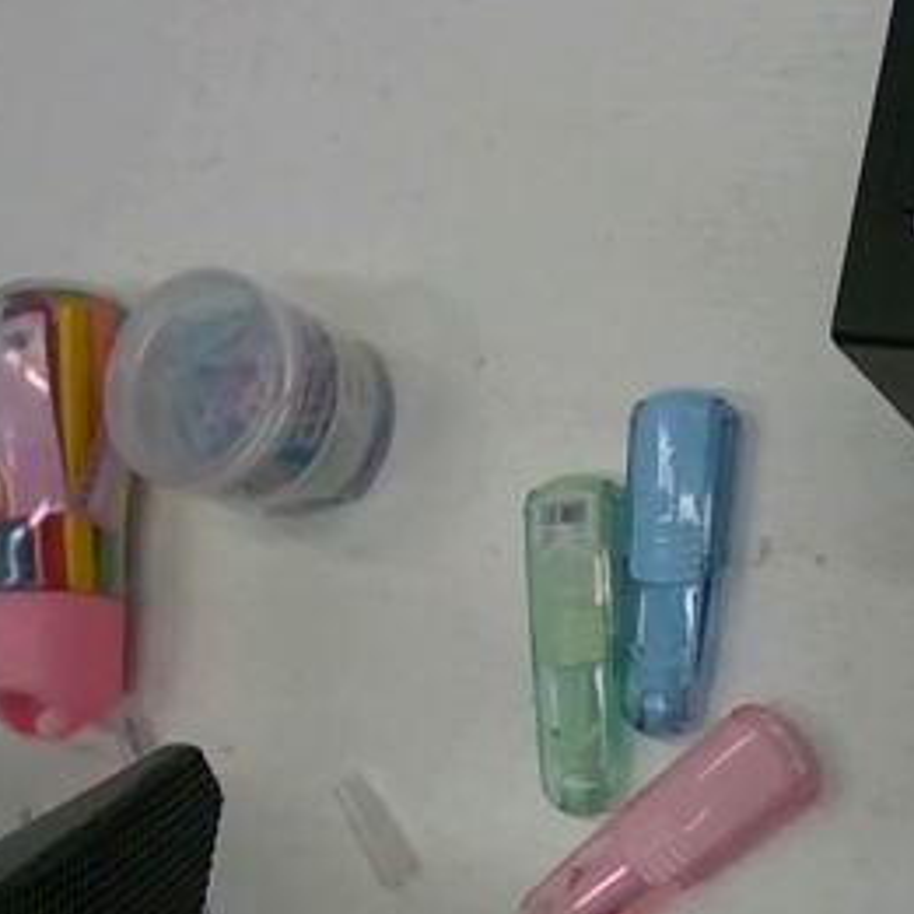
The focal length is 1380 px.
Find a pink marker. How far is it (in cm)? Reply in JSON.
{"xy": [670, 838], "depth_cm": 32.5}
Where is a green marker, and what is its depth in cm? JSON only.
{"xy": [576, 635], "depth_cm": 34.5}
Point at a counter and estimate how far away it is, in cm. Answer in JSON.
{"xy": [527, 26], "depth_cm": 39.7}
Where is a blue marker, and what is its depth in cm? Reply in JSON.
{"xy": [681, 555], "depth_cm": 33.6}
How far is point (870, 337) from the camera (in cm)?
20.1
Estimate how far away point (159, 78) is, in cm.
45.9
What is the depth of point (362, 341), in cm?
40.2
